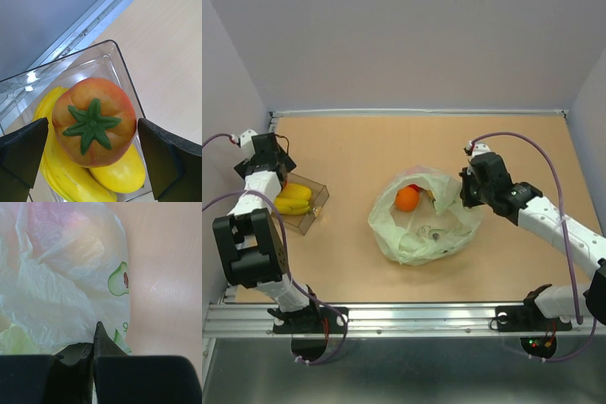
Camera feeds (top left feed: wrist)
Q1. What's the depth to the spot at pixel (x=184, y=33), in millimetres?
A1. 257 mm

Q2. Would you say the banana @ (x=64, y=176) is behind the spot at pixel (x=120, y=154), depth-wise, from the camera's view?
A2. yep

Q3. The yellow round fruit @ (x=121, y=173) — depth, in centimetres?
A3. 19.6 cm

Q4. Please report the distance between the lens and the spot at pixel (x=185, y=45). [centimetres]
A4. 25.7 cm

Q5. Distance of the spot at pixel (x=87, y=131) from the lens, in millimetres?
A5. 126 mm

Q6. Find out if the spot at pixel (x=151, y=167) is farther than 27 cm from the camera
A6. nope

